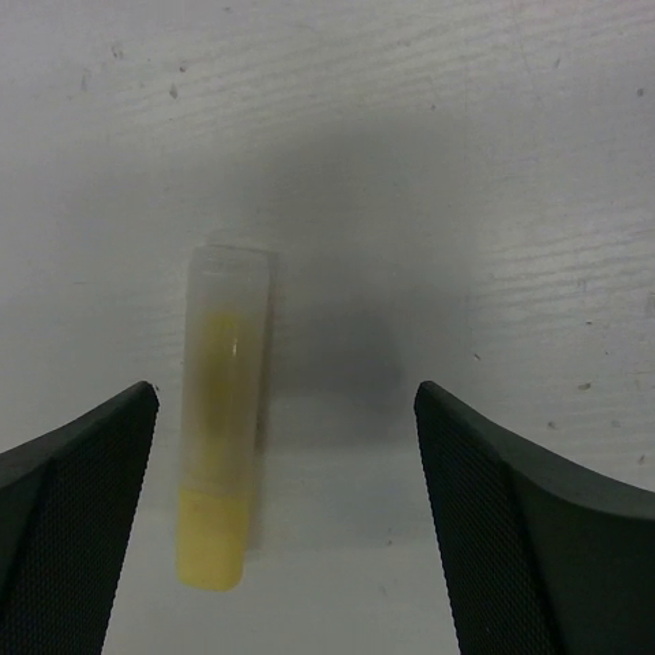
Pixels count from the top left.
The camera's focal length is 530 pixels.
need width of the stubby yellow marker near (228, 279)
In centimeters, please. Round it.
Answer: 2 cm.
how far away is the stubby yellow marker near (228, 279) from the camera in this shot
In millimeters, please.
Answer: 155 mm.
